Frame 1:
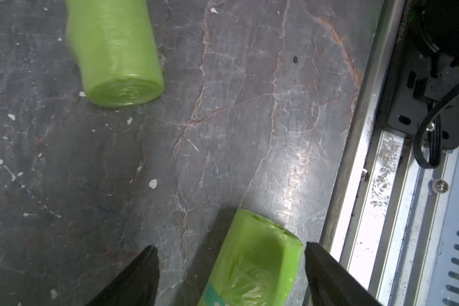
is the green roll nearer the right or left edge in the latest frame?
Left
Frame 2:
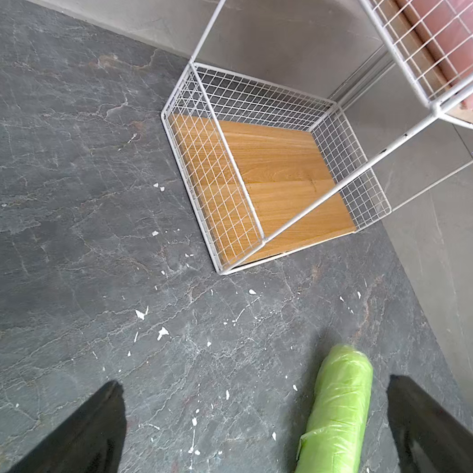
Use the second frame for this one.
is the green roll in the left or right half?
Right
